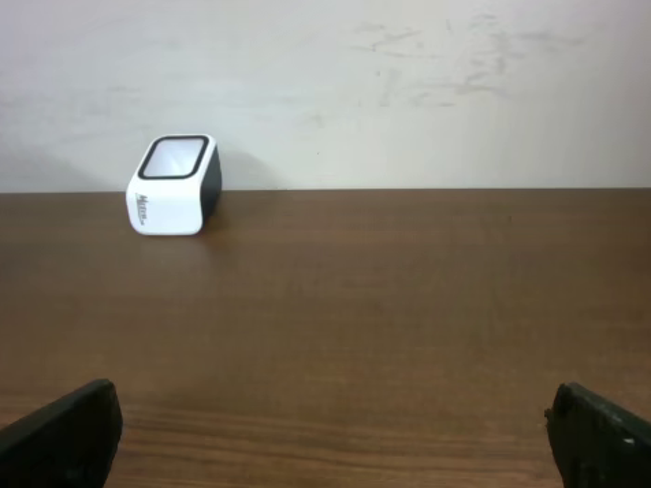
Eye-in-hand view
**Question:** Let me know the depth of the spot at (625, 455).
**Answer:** 2.8 inches

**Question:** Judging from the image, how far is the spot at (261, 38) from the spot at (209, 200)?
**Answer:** 8.3 inches

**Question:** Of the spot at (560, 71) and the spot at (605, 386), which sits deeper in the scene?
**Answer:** the spot at (560, 71)

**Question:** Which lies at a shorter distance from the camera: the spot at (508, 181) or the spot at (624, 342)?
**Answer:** the spot at (624, 342)

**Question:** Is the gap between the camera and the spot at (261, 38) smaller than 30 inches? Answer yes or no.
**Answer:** yes

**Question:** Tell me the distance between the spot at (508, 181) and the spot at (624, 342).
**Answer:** 12.5 inches

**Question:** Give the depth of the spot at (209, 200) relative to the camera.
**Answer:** 22.0 inches

